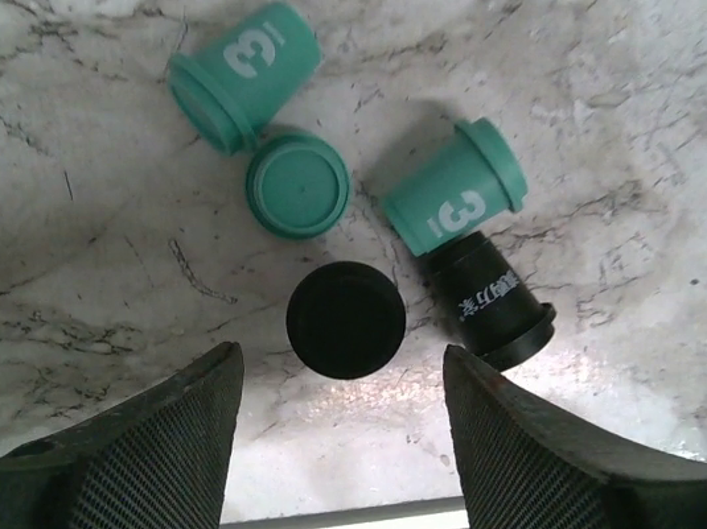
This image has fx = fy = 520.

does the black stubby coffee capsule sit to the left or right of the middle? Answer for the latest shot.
Right.
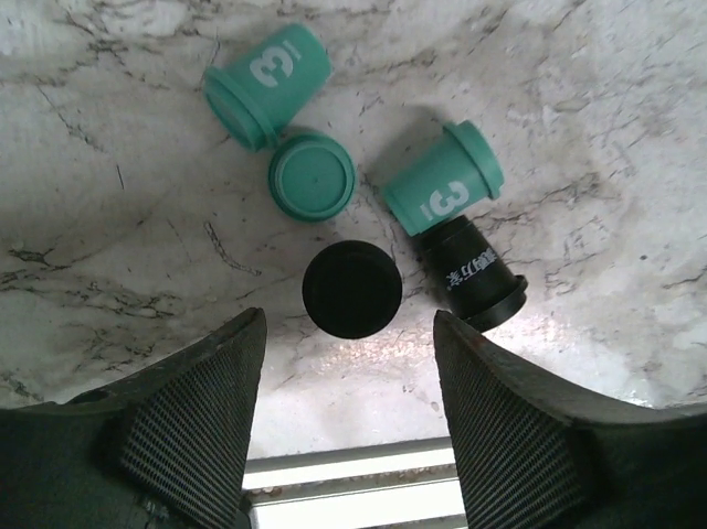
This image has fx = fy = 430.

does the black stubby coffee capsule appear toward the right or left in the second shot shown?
Right.
